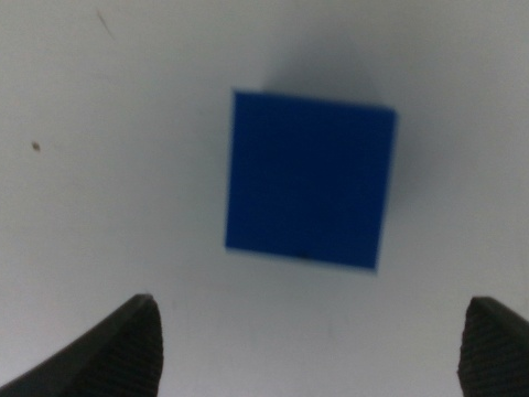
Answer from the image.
Input: how do i move the hand so it points straight at the blue cube, left/right and up/down
(Unit: centimeters)
Output: 0.2 cm to the right and 2.5 cm up, roughly.
Input: Moving forward 3 cm along where it's aimed, does the hand stay short of the blue cube? Yes or no?
Output: Yes.
